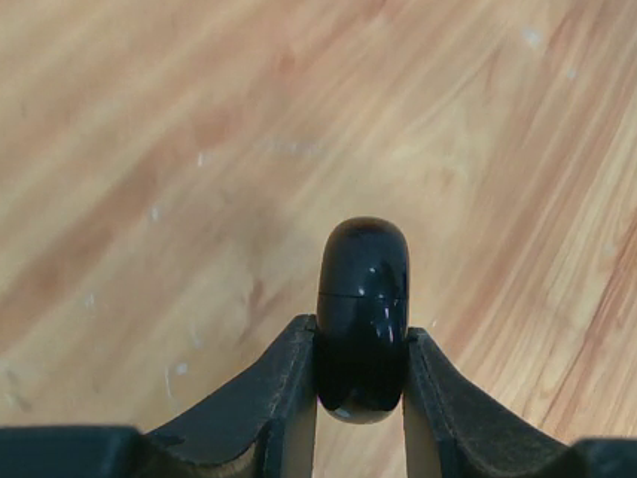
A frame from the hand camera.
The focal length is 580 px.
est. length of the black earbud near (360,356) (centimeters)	4.5
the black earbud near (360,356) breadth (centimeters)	1.9
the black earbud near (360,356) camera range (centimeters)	12.1
